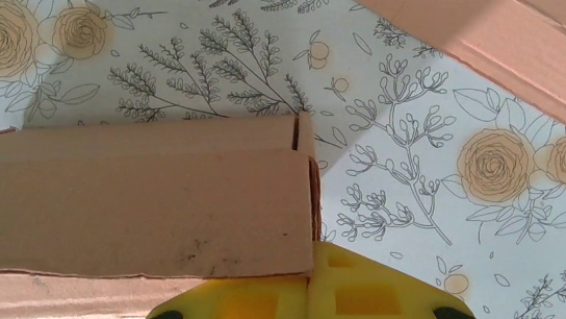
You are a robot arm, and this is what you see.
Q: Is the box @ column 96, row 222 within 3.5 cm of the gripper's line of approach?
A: No.
